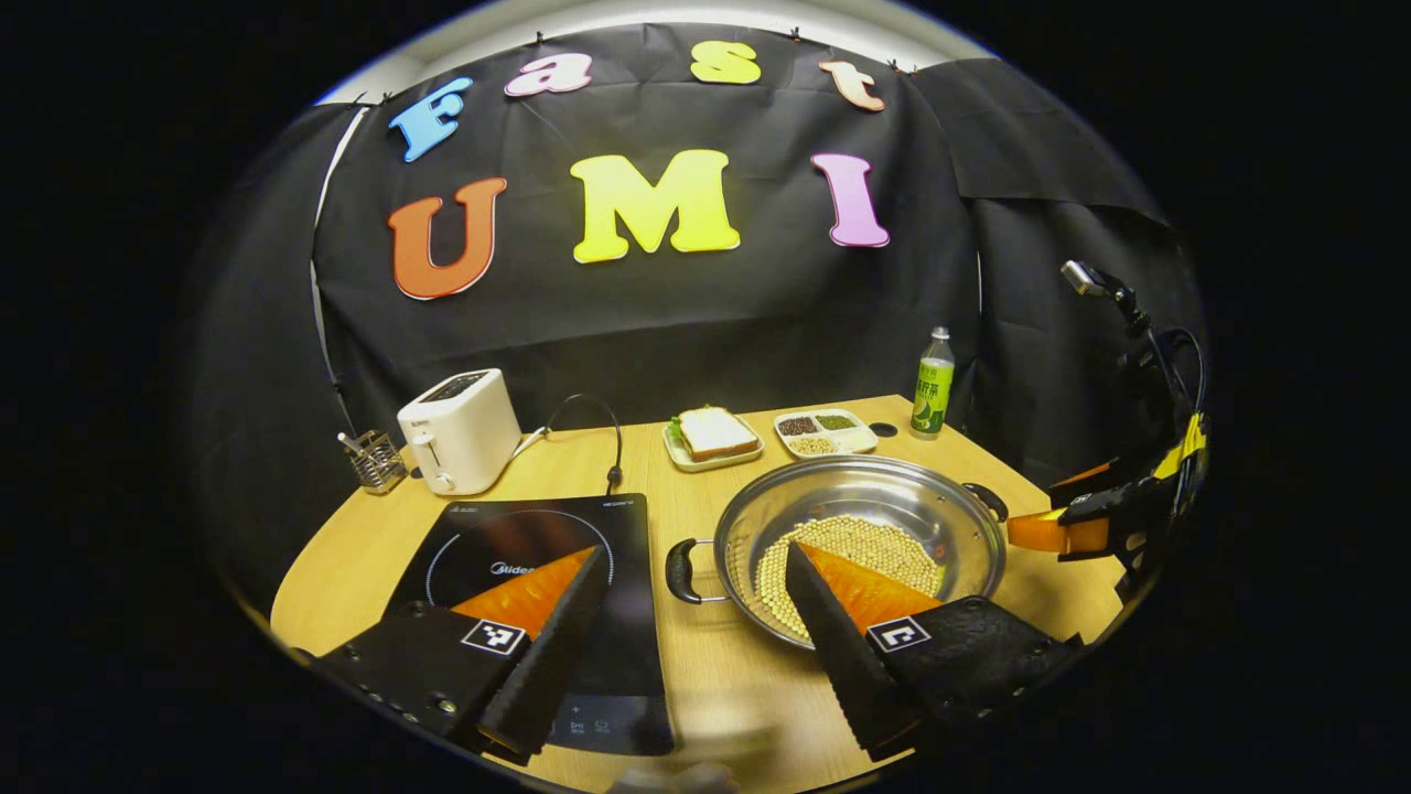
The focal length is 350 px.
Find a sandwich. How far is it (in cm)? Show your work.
Pixel: (714, 437)
Edge pixels: (679, 438), (745, 425)
Size in pixels = sqrt((745 - 679)^2 + (438 - 425)^2) = 67 px
Actual size ≈ 10.4 cm
Distance = focal length * actual size / size in pixels = 350 * 10.4 / 67 = 54.3 cm
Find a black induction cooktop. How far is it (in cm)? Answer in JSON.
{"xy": [625, 611], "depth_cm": 21.4}
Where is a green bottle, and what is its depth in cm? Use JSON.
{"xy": [935, 385], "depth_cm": 42.0}
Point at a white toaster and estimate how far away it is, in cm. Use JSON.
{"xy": [456, 430], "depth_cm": 38.1}
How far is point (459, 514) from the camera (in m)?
0.31
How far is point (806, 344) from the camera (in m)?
0.74
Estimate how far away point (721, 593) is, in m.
0.26
